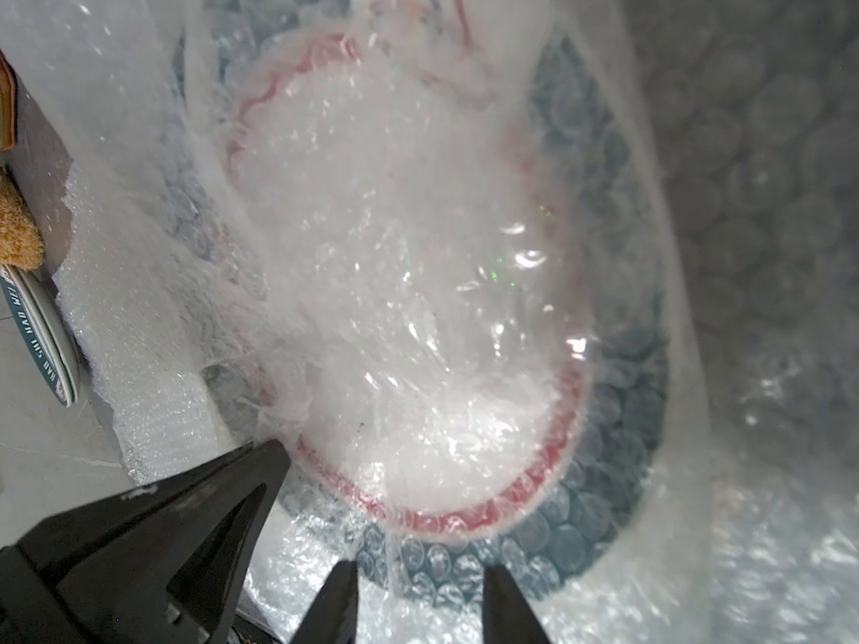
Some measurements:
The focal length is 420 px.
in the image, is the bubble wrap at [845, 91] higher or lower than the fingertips higher
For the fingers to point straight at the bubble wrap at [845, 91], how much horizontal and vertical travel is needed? 6.9 cm right and 9.1 cm up
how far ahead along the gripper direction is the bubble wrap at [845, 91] 1.8 cm
